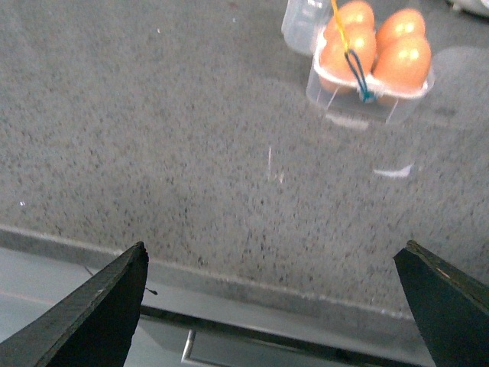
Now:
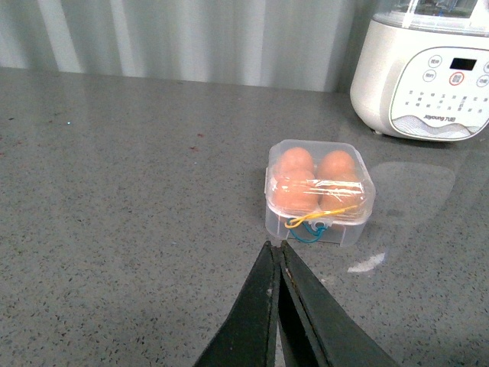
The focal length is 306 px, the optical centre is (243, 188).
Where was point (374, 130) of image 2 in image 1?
[451, 4]
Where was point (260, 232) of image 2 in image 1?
[300, 98]
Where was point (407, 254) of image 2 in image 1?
[458, 141]
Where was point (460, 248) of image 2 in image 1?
out of view
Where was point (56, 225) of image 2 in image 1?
[84, 67]
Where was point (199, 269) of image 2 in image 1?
[231, 126]
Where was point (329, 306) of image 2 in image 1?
on the gripper
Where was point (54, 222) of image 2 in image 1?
[82, 65]
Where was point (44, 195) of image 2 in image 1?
[70, 36]
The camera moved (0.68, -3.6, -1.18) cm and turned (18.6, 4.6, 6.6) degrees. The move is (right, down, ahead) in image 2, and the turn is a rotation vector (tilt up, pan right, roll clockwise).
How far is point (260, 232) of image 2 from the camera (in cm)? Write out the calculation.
Match in image 1: (300, 98)
Lens distortion: small
With the camera's turn undone = (300, 98) rotated by (-18.6, -4.6, -6.6) degrees = (268, 196)
Disparity in y = 196 - 232 = -36 px
Pixels from centre = 196 - 188 = 8 px
Depth = (focal length * move down - pixels from centre * move ahead) / disparity = (306 * (-3.6) - 8 * (-1.18)) / (-36) = (-1101.6 - (-9.44)) / (-36) = -1092.16 / (-36) = 30.3 cm
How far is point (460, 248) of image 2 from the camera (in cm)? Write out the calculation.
Match in image 1: out of view, so can't triangulate
Depth ≈ 30.1 cm
